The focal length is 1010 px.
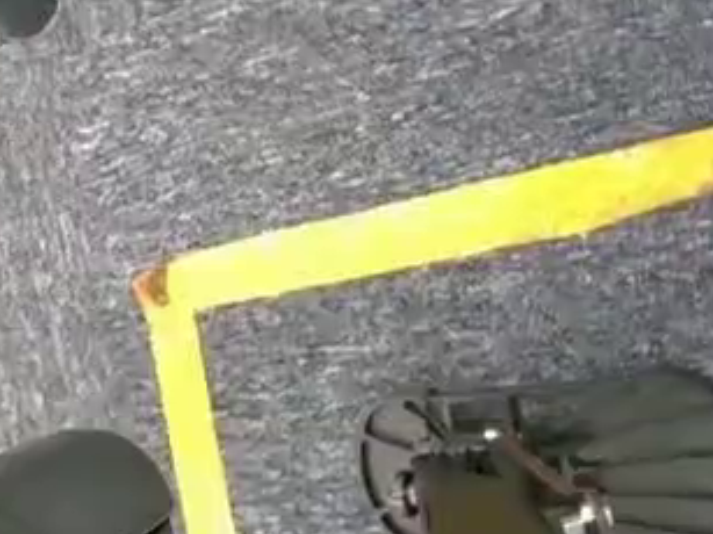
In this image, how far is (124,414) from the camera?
0.751m

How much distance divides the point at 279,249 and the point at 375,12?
16.8 cm

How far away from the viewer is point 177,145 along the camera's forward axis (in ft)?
2.357

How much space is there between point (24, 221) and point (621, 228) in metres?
0.445

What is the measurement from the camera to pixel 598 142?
608 mm

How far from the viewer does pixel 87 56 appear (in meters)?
0.749

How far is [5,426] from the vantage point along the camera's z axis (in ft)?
2.622

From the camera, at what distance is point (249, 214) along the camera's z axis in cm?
69.8

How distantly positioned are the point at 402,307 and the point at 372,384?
5.4cm

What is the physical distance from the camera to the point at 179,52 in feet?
2.342

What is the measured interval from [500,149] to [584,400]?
0.151 m

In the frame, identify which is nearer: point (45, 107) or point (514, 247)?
point (514, 247)

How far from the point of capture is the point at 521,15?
2.034 feet

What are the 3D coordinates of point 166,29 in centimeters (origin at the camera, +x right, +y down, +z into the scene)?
(-13.8, -17.4, 71.8)

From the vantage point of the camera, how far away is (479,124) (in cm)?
63.3

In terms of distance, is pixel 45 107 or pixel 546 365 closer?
pixel 546 365

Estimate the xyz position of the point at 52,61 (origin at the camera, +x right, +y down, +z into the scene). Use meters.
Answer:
(-0.238, -0.162, 0.761)

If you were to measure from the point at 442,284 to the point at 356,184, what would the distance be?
0.084 metres

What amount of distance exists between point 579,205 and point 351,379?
0.180m

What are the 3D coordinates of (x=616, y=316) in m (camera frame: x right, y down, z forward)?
(0.141, 0.026, 0.608)
